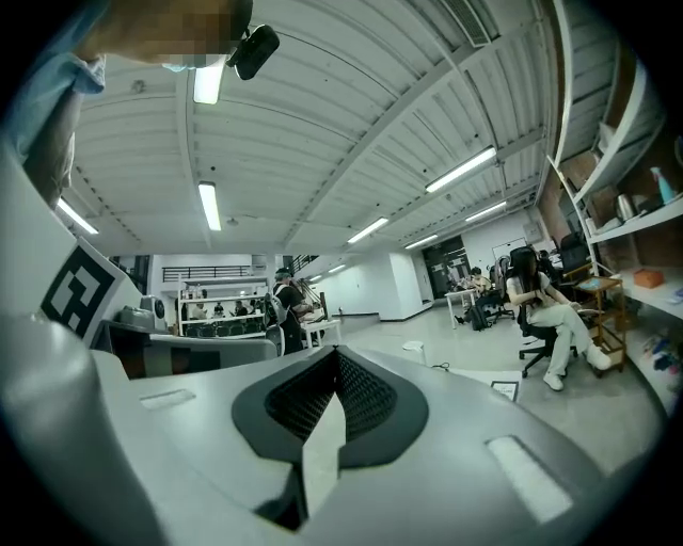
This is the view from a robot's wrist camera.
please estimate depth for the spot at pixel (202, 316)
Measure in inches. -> 124.8 inches
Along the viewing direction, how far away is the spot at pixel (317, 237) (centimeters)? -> 431.4 centimeters
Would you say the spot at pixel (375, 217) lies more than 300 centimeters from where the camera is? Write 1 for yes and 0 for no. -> 1
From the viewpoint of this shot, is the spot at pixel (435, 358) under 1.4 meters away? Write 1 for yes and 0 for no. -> 0
